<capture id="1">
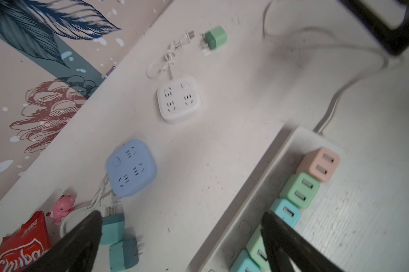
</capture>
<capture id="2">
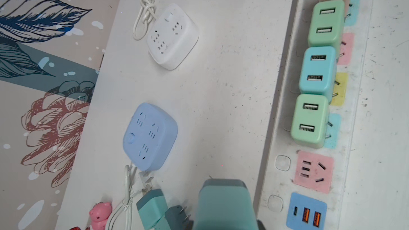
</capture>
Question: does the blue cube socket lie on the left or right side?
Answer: Right.

